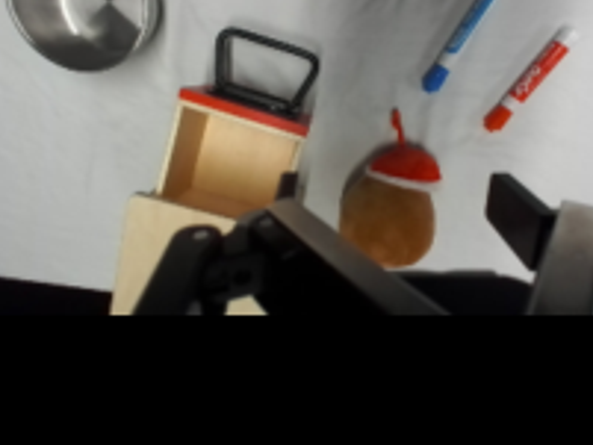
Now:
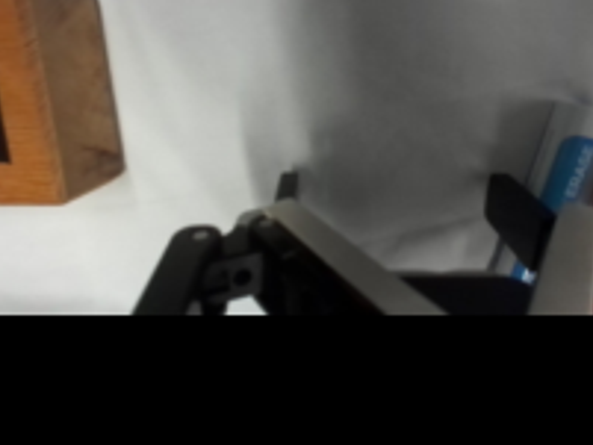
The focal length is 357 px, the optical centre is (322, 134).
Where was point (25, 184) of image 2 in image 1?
out of view
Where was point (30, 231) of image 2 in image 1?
out of view
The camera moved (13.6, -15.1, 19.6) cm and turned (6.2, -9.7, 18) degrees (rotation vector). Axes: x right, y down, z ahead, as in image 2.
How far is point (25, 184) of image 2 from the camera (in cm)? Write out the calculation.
Match in image 1: out of view, so can't triangulate
Depth by eye ≈ 13.6 cm
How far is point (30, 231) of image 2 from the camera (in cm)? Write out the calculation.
Match in image 1: out of view, so can't triangulate
Depth by eye ≈ 18.5 cm
